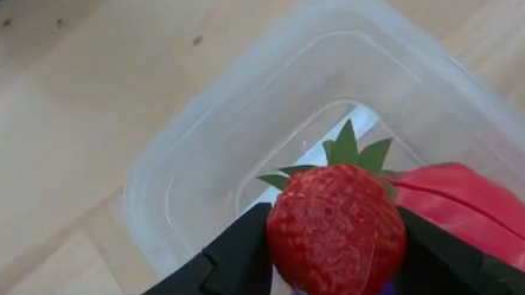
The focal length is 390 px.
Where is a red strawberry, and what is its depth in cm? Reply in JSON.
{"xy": [335, 230], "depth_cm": 7.8}
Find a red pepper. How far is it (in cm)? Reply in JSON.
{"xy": [452, 196], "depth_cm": 12.6}
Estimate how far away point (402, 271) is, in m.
0.091
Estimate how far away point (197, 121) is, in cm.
19.2
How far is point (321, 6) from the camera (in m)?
0.192
